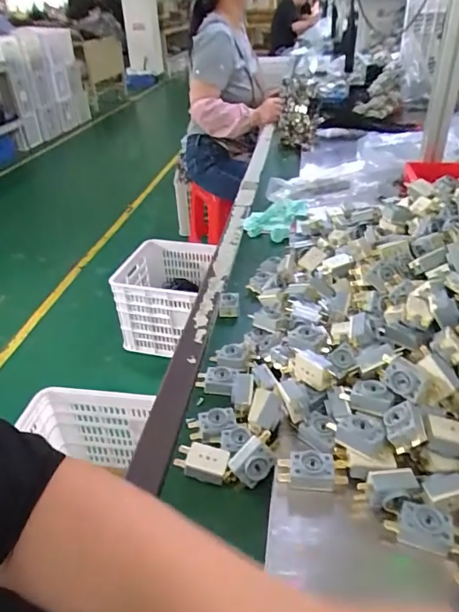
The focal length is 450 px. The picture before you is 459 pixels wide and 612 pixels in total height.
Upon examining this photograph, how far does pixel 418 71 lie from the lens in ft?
5.79

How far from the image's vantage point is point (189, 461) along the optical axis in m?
0.41

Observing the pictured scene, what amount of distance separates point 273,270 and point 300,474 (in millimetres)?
378

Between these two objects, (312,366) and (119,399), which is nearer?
(312,366)

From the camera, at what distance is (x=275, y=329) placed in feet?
1.83

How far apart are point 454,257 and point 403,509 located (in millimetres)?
300

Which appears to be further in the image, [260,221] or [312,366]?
[260,221]

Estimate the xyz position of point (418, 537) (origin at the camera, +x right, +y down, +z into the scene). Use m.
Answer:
(0.143, 0.174, 0.339)

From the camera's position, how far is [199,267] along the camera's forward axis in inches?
79.39

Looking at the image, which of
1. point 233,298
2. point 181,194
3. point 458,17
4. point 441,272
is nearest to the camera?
point 441,272

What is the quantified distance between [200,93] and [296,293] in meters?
1.58

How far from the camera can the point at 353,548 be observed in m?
0.36

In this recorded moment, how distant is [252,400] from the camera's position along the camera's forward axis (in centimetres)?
47.2

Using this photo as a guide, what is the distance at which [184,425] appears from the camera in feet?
1.58

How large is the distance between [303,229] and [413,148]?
581 mm

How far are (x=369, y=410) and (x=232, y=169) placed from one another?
4.920ft

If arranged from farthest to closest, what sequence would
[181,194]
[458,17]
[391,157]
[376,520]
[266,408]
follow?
1. [181,194]
2. [391,157]
3. [458,17]
4. [266,408]
5. [376,520]

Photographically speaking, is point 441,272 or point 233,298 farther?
point 233,298

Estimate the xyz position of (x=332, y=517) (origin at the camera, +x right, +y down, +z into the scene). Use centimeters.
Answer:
(8.5, 17.4, 37.1)

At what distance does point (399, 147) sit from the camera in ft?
3.77

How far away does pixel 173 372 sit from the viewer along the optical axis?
0.59 metres

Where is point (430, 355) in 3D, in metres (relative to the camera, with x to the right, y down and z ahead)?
(0.187, 0.046, 0.417)

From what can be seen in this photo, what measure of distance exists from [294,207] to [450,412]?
0.58 m
